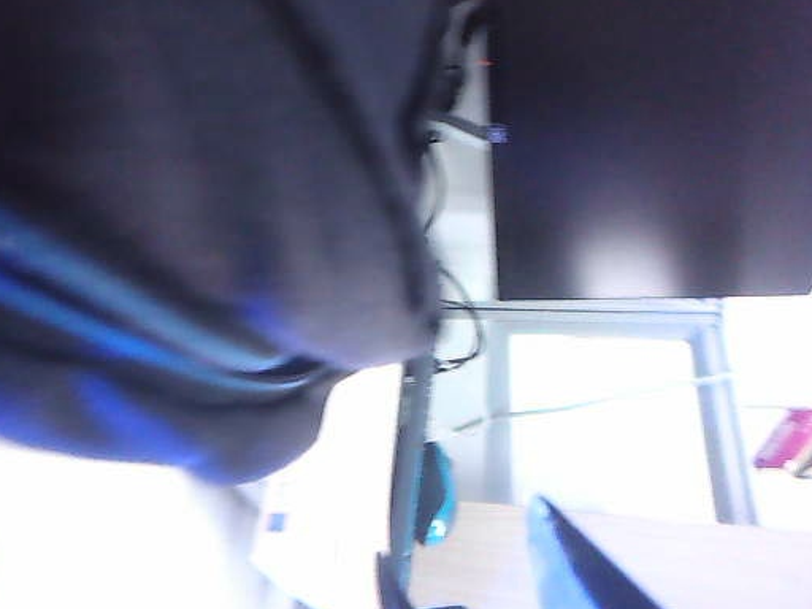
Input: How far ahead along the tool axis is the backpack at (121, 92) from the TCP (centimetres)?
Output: approx. 1.4cm
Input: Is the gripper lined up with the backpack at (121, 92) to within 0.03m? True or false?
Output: false
